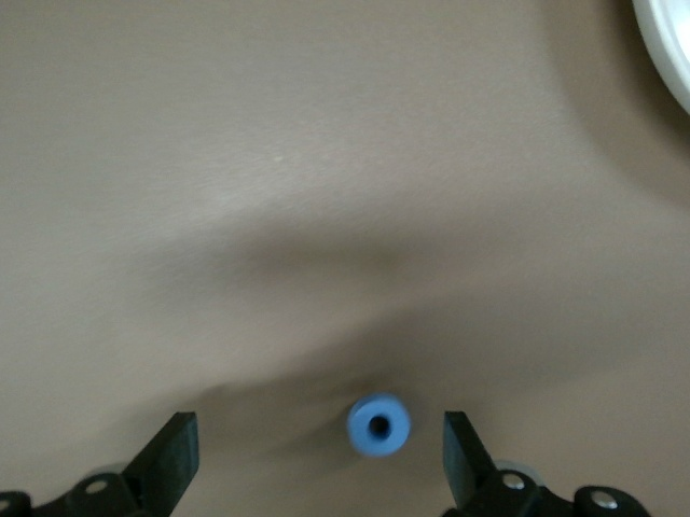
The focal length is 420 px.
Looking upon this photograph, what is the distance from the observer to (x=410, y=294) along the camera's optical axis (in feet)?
0.586

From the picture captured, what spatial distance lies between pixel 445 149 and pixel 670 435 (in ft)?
0.564

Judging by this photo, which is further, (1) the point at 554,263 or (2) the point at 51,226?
(1) the point at 554,263

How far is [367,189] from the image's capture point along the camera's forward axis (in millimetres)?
173

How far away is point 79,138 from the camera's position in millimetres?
162

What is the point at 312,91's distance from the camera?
0.552 ft

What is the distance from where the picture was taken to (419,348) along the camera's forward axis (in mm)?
181

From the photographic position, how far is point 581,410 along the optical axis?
19.1 centimetres

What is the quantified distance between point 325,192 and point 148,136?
73 mm

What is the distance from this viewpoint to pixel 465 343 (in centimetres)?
18.3

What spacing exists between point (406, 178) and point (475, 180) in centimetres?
3.0

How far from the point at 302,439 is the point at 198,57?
0.163m

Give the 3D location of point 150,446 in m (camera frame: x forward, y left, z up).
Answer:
(0.124, 0.059, -0.055)

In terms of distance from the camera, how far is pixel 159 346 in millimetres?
171

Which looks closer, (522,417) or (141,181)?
(141,181)

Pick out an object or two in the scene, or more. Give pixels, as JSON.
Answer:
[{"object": "ring", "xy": [378, 424]}]

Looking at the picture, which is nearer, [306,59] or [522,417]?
[306,59]

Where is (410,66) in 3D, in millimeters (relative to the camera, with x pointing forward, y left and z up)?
(171, -25, 81)
